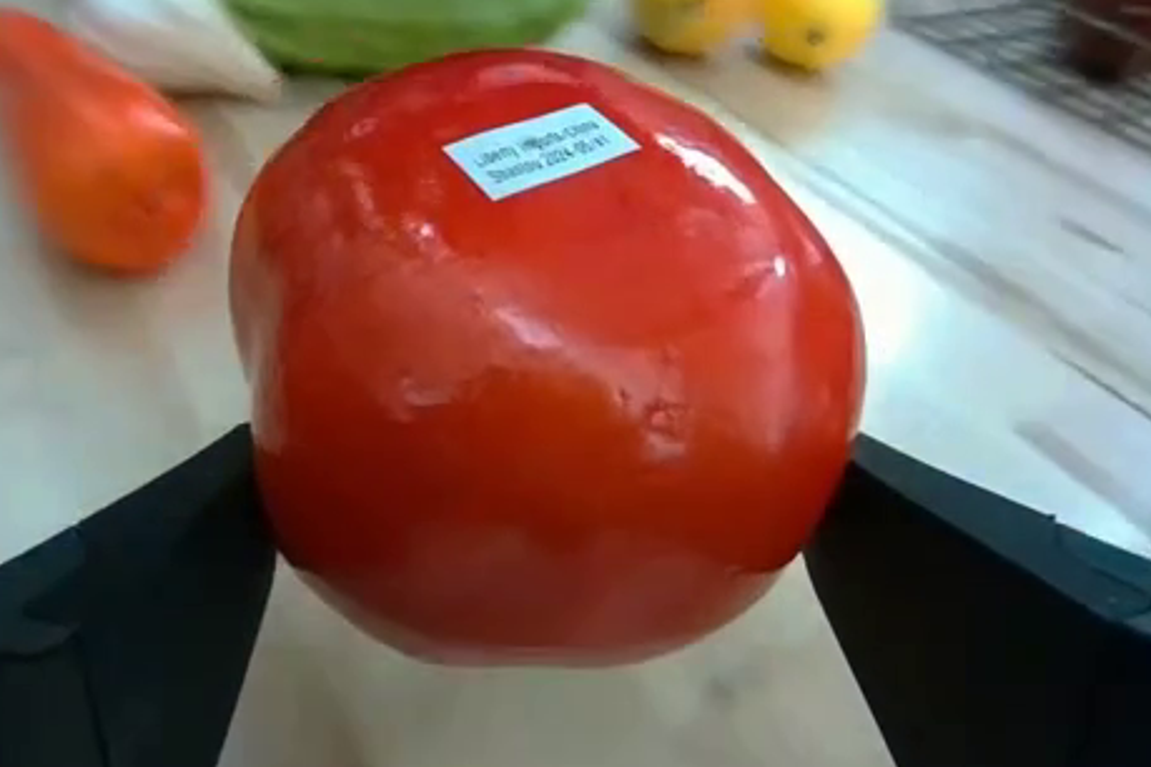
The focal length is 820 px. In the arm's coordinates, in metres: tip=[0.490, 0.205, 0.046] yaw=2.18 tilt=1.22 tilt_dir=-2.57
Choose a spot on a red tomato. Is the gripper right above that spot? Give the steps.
Red tomato: at (545, 347)
Spot straight below the gripper: (560, 466)
Offset right in the image ≈ -0.008 m
Offset up in the image ≈ -0.014 m (measured in the arm's xy plane; from this camera angle, the point appears above the landing spot)
Image right, in the arm's axes = (cos(yaw), sin(yaw)) = (cos(2.18), sin(2.18)) = (-0.572, 0.820)
Image up, in the arm's axes = (-sin(yaw), cos(yaw)) = (-0.820, -0.572)
Move = offset right × image right + offset up × image up = -0.008 × (-0.572, 0.820) + (-0.014) × (-0.820, -0.572) = (0.016, 0.001) m
Target = tip + move = (0.490, 0.205) + (0.016, 0.001) = (0.506, 0.206) m
Length of the move = √(0.016² + 0.001²) = 0.016 m
Lined up (within 0.02 m)? 0.016 < 0.02, so yes
